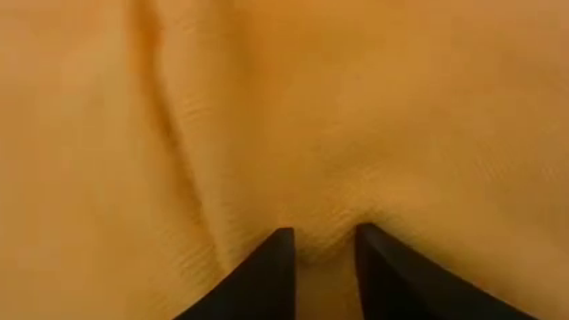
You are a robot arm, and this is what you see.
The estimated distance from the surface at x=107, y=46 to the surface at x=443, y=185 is ten centimetres.
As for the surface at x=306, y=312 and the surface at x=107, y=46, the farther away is the surface at x=107, y=46.
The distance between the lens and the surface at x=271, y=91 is twelve centimetres.
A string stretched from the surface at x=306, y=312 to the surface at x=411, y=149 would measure five centimetres.
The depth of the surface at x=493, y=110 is ten centimetres.
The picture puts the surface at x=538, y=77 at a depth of ten centimetres.
